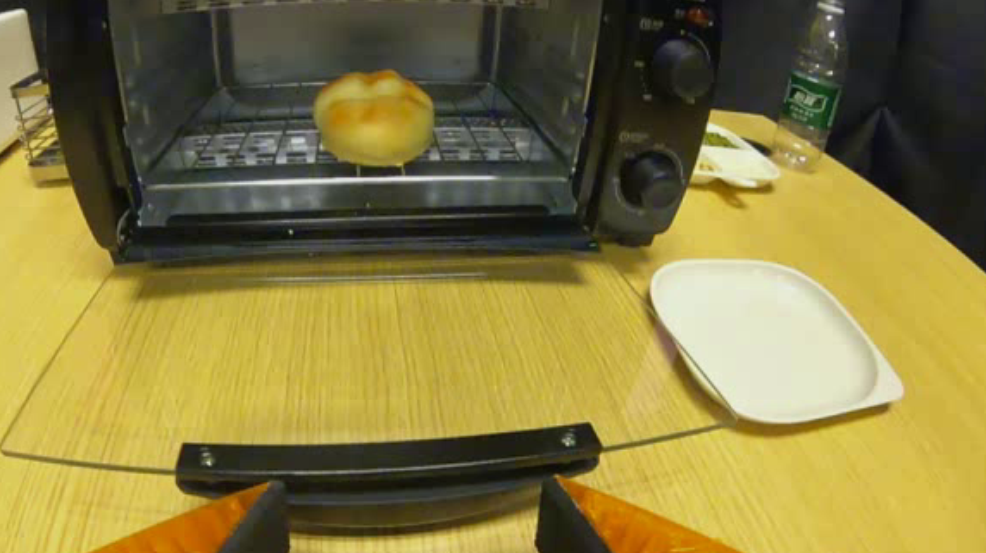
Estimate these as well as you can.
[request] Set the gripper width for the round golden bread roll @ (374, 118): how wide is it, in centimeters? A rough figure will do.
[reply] 6 centimeters
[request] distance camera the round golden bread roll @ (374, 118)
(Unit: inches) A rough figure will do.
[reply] 11 inches
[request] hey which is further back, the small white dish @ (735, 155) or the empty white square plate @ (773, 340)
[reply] the small white dish
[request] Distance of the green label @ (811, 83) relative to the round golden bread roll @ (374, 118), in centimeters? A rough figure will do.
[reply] 42 centimeters
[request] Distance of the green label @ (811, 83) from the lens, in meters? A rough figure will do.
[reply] 0.40 meters
